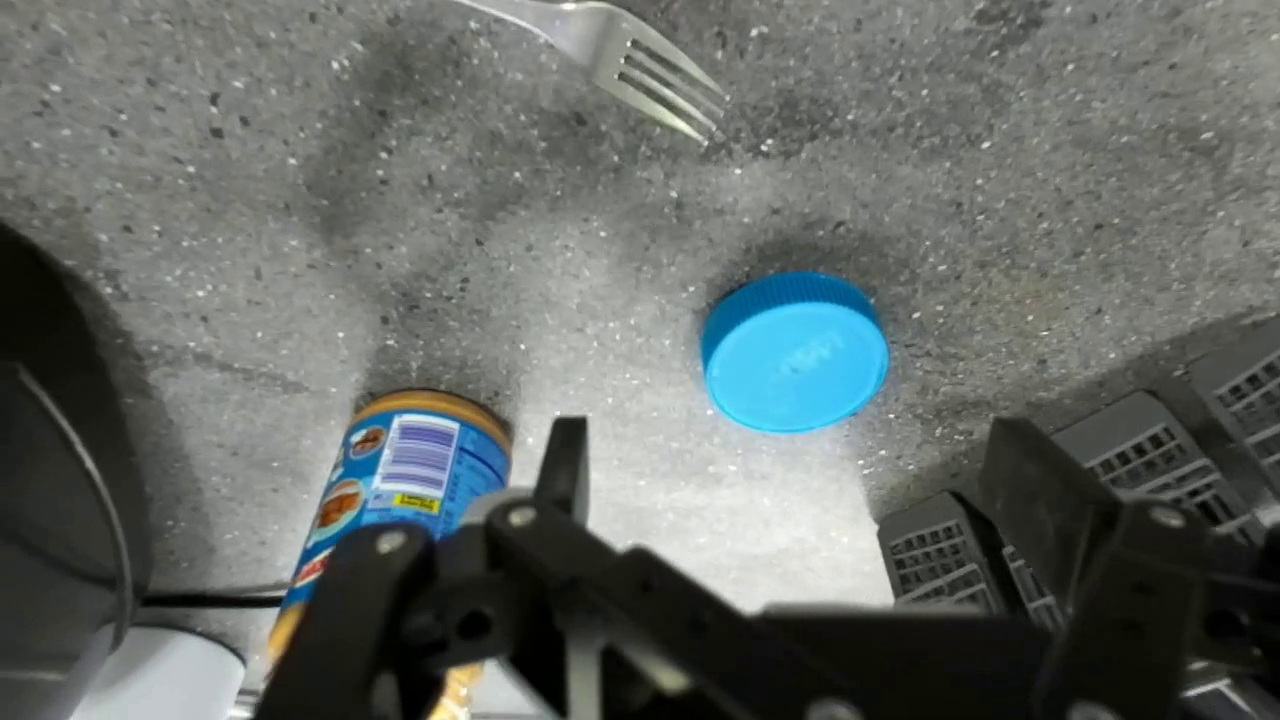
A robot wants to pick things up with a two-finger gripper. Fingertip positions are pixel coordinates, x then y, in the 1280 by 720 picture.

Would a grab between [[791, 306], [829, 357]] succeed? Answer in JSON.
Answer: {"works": false, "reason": "too_narrow"}

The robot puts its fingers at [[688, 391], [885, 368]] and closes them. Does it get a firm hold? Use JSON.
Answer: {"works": true}

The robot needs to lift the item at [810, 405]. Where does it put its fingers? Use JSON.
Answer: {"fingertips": [[679, 370], [903, 315]]}

